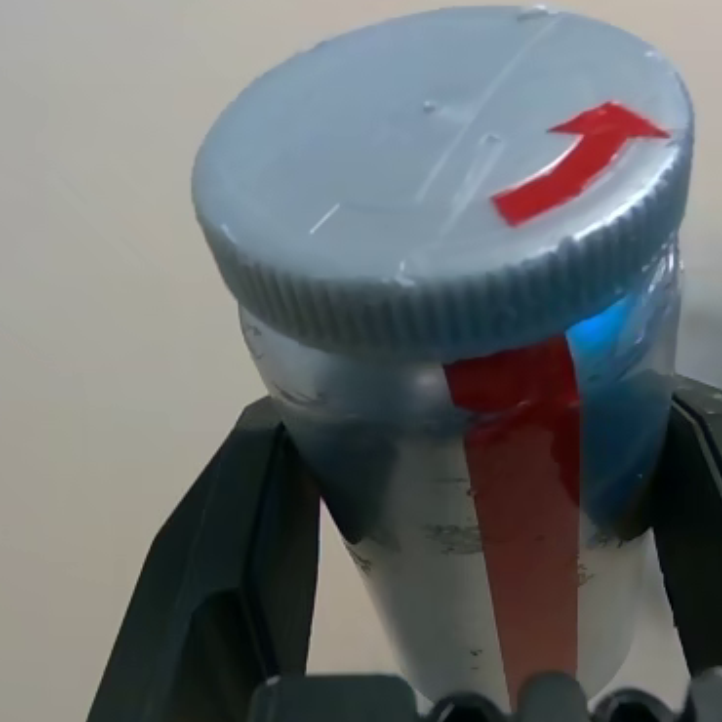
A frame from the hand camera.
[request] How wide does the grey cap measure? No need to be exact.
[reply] 5 cm.
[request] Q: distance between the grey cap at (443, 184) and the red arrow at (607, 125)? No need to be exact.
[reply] 2 cm.
